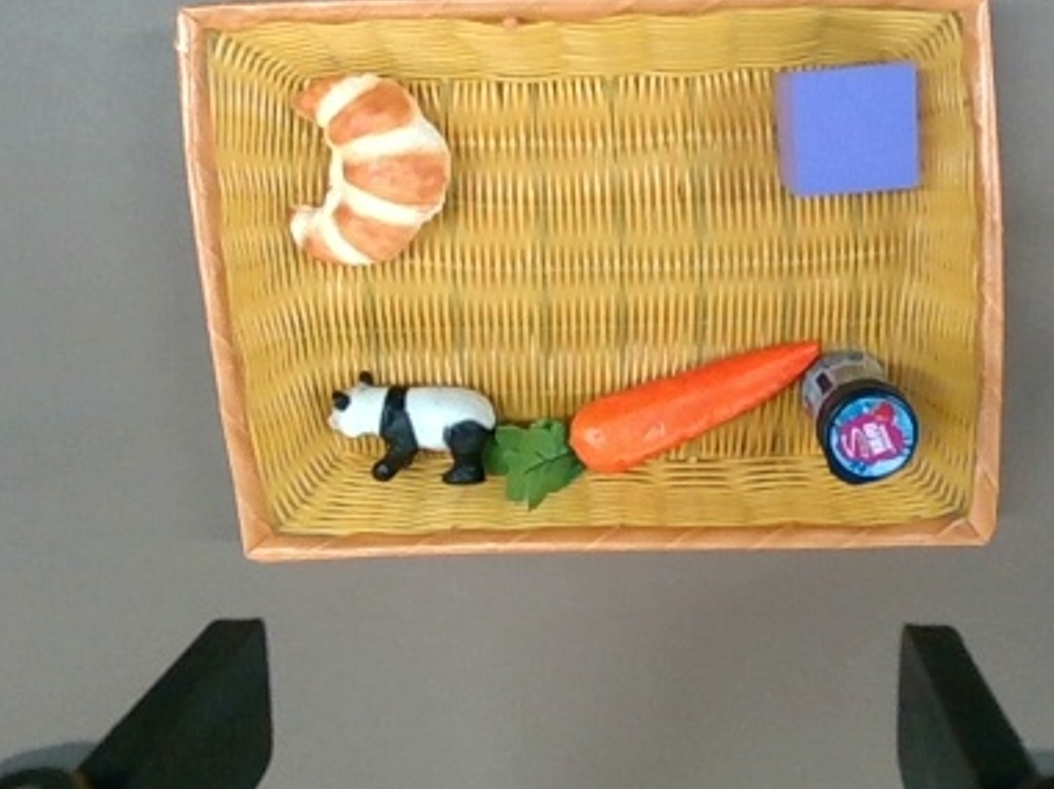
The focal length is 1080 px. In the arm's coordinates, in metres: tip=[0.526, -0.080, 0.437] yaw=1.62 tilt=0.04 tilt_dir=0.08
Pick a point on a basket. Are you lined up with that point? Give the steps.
Basket: pixel (621, 242)
Going straight down, the gripper lands at: (631, 296)
Offset right in the image ≈ -0.006 m
Offset up in the image ≈ 0.030 m
Image right, in the arm's axes = (cos(yaw), sin(yaw)) = (cos(1.62), sin(1.62)) = (-0.049, 0.999)
Image up, in the arm's axes = (-sin(yaw), cos(yaw)) = (-0.999, -0.049)
Move = offset right × image right + offset up × image up = -0.006 × (-0.049, 0.999) + 0.030 × (-0.999, -0.049) = (-0.030, -0.007) m
Target = tip + move = (0.526, -0.080) + (-0.030, -0.007) = (0.496, -0.087) m
Length of the move = √((-0.030)² + (-0.007)²) = 0.031 m
Lined up (within 0.02 m)? 0.031 ≥ 0.02, so no
